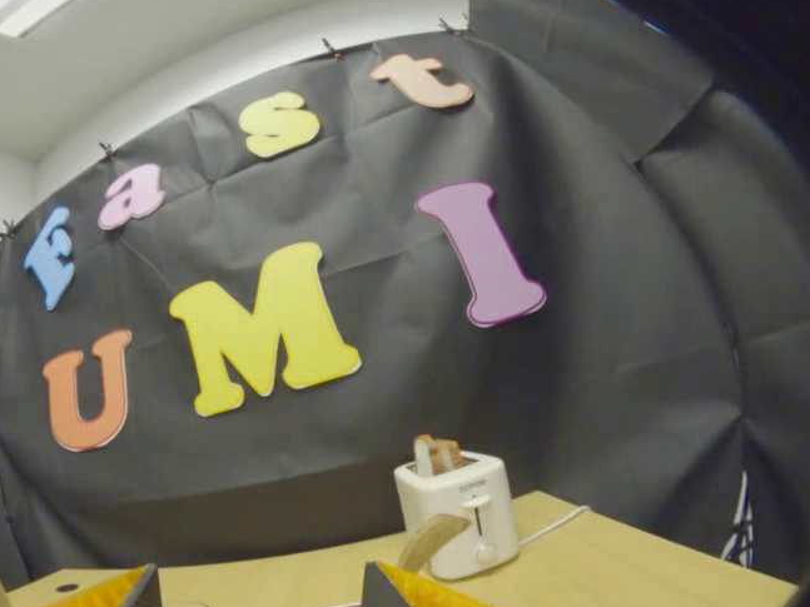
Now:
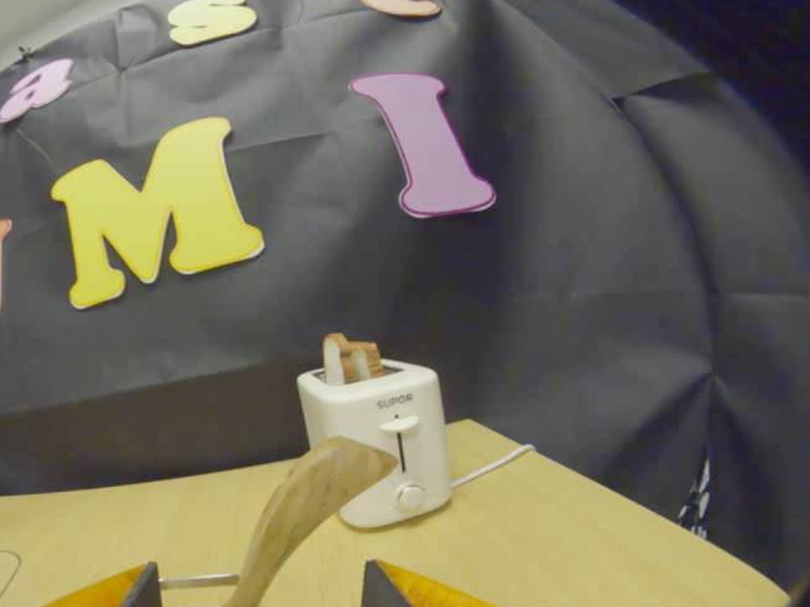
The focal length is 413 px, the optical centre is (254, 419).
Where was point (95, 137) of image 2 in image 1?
[201, 256]
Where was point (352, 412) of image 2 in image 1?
[440, 496]
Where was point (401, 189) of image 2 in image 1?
[468, 302]
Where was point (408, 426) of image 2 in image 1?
[483, 502]
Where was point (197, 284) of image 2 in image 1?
[305, 396]
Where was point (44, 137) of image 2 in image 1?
[151, 250]
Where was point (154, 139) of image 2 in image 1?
[257, 263]
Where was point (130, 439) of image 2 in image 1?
[253, 525]
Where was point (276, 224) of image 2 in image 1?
[369, 343]
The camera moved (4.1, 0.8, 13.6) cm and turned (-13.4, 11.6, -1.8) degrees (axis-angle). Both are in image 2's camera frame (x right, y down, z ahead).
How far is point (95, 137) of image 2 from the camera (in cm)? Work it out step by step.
Same point in image 1: (201, 256)
Lens distortion: too large to triangulate
Estimated depth ≈ 57.9 cm
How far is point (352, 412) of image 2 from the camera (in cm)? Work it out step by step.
Same point in image 1: (440, 496)
Lens distortion: too large to triangulate
Estimated depth ≈ 37.5 cm
